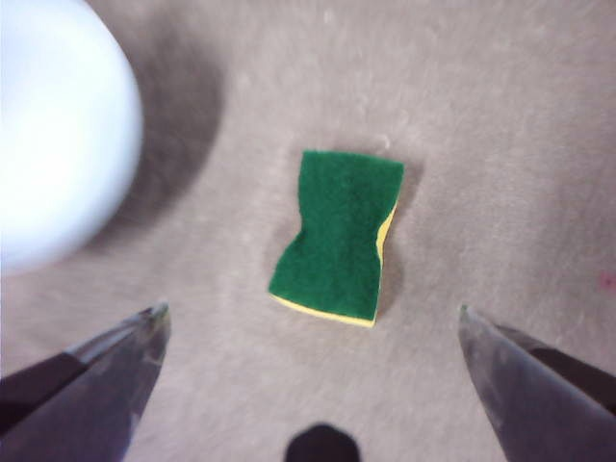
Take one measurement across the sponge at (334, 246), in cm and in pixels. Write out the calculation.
Physical size ≈ 10.0 cm
Opposite edges: (319, 314), (355, 153)
Size in pixels = √((355 - 319)² + (314 - 153)²) = 165 px
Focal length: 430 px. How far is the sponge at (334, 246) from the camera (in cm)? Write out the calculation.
Distance = focal length · physical size / size in pixels = 430 · 10.0 / 165 = 26.1 cm
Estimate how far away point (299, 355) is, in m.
0.279
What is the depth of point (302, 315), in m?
0.285
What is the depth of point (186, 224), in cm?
32.0
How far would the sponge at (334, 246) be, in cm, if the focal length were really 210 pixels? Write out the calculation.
Distance = focal length · physical size / size in pixels = 210 · 10.0 / 165 = 12.7 cm
